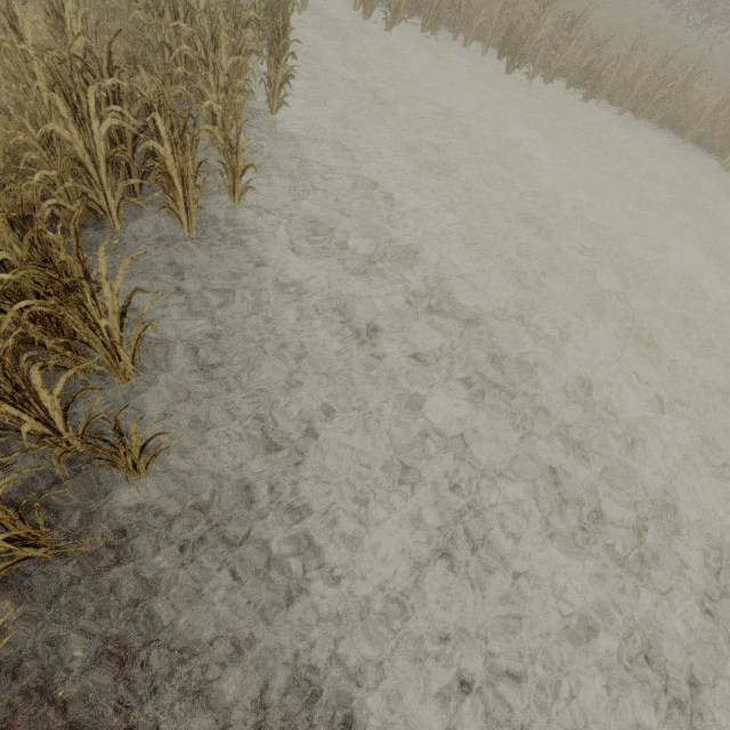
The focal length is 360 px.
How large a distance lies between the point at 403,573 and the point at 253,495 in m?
1.68

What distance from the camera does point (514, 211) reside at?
826 cm

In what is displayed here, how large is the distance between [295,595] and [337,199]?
19.8 feet

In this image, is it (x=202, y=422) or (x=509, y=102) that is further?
(x=509, y=102)

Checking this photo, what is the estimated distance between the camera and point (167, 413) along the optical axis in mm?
3787

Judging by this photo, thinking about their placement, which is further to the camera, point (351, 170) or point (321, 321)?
point (351, 170)

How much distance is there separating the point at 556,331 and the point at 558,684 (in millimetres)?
4897

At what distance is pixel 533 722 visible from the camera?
10.8 feet

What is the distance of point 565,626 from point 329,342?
4.10m

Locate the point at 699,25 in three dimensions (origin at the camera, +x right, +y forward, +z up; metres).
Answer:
(17.86, 19.47, 18.10)

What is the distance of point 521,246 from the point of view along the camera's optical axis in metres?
7.54

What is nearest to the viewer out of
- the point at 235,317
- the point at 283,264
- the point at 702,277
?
the point at 235,317

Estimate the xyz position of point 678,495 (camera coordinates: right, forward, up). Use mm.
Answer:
(4447, 5184, -1855)

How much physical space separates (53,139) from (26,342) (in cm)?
253

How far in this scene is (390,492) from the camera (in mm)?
4031

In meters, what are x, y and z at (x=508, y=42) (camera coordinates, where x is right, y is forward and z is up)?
(4.64, 11.82, 10.44)

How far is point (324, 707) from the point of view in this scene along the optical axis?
2949mm

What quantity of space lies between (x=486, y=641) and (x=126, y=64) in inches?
286

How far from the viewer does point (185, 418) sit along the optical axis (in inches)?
150

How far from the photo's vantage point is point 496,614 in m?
3.68

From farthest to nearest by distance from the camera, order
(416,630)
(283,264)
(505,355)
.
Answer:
(505,355) > (283,264) > (416,630)

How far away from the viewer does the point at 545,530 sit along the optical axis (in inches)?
170

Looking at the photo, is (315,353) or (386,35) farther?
(386,35)
